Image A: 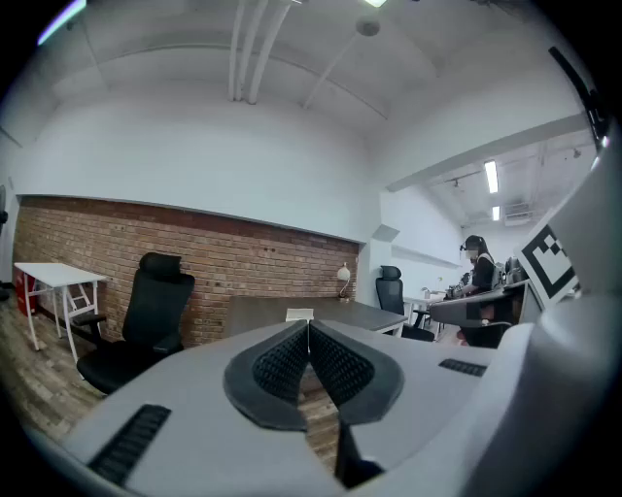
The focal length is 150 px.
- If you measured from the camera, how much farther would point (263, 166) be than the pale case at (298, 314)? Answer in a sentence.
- Point (263, 166) is farther by 1.2 feet.
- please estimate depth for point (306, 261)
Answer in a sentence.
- I'd say 4.9 feet.
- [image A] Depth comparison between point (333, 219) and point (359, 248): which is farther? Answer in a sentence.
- Point (359, 248) is the more distant one.
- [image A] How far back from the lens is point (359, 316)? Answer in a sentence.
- It's 3.2 feet away.
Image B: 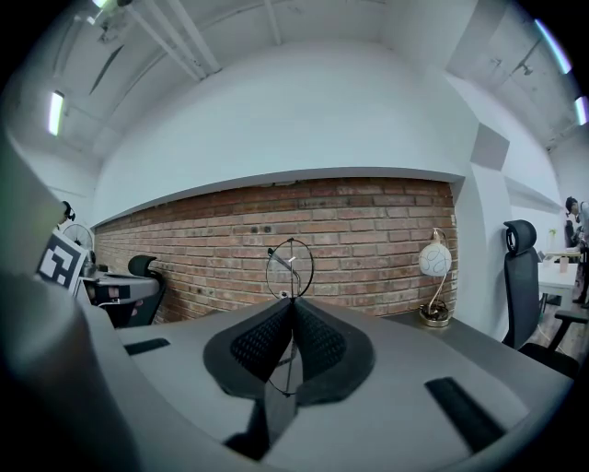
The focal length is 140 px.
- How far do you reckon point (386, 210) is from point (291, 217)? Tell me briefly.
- Best guess: 1.5 feet.
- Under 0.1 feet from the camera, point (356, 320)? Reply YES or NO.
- NO.
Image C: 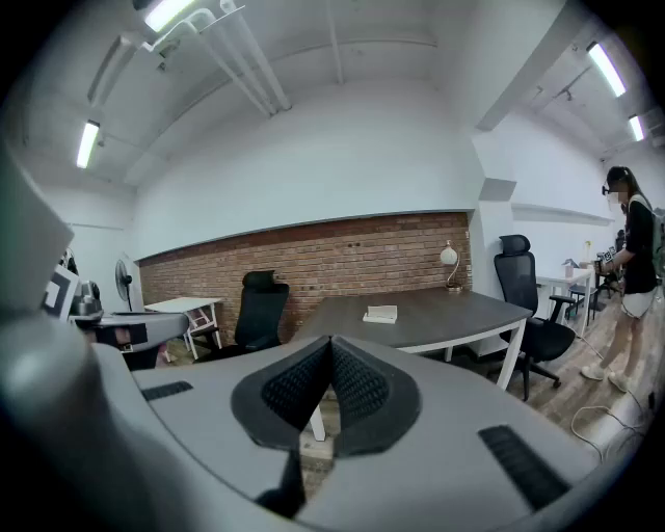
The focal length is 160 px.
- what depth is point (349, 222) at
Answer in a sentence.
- Point (349, 222) sits about 4.4 feet away.
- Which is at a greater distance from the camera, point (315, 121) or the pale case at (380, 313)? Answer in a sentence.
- Point (315, 121) is farther.
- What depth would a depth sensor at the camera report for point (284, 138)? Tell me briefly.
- 4.2 feet or so.
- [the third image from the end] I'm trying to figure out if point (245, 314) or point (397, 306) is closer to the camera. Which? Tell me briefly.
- Point (245, 314), by the look of it.
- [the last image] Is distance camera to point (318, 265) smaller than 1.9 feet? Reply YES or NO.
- NO.
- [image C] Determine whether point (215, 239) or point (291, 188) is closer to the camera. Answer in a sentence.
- Point (291, 188) is nearer the lens.
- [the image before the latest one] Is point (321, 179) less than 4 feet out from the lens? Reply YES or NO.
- YES.
